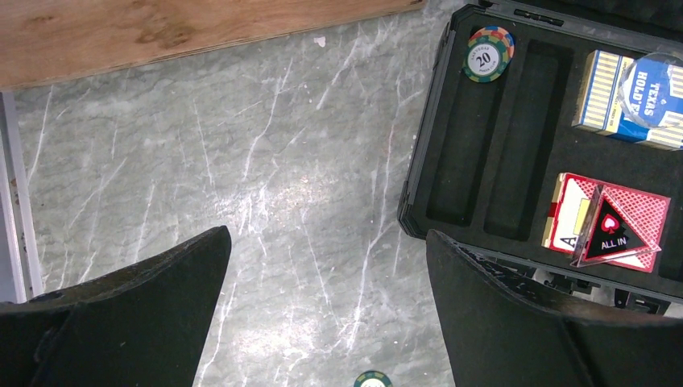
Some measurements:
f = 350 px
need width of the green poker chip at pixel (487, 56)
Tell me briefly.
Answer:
Somewhere near 0.036 m.
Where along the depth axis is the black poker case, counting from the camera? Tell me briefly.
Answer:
0.300 m.
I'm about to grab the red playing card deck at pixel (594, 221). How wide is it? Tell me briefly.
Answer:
Around 0.094 m, I'd say.
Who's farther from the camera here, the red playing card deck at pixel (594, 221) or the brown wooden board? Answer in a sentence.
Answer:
The more distant is the brown wooden board.
